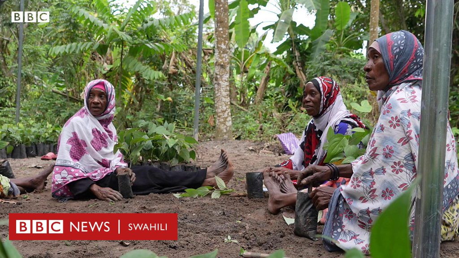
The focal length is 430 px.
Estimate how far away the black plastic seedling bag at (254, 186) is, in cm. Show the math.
Endpoints: (254, 171), (255, 198)
Real span: about 22.3 cm
Span in the image = sqrt((255 - 254)^2 + (198 - 171)^2) = 27 px
Depth = focal length * real span / span in the image = 430 * 22.3 / 27 = 355.1 cm
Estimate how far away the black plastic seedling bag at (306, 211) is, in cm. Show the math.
Endpoints: (309, 188), (306, 238)
Real span: about 29.4 cm
Span in the image = sqrt((309 - 306)^2 + (238 - 188)^2) = 50 px
Depth = focal length * real span / span in the image = 430 * 29.4 / 50 = 252.8 cm
